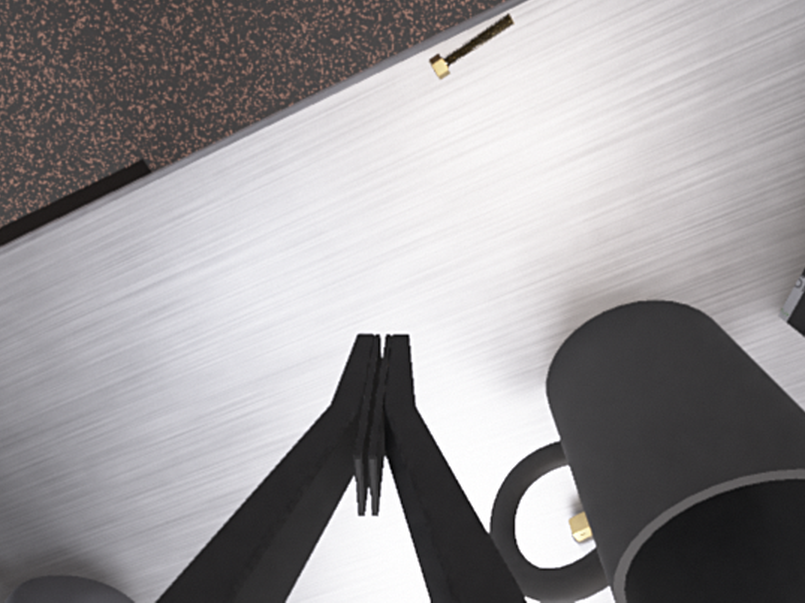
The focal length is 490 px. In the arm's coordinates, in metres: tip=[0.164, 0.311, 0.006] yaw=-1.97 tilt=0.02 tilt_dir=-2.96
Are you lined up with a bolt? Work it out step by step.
Bolt: pixel (469, 47)
Where the gripper would land: (396, 243)
Offset right in the picture ≈ 0.023 m
Offset up in the picture ≈ 0.066 m
Picture right, in the arm's axes = (cos(yaw), sin(yaw)) = (cos(-1.97), sin(-1.97)) = (-0.389, -0.921)
Picture up, in the arm's axes = (-sin(yaw), cos(yaw)) = (0.921, -0.389)
Move = offset right × picture right + offset up × picture up = 0.023 × (-0.389, -0.921) + 0.066 × (0.921, -0.389) = (0.052, -0.047) m
Goal = tip + move = (0.164, 0.311) + (0.052, -0.047) = (0.216, 0.264) m
Length of the move = √(0.052² + (-0.047)²) = 0.070 m
Lined up (within 0.02 m)? 0.070 ≥ 0.02, so no
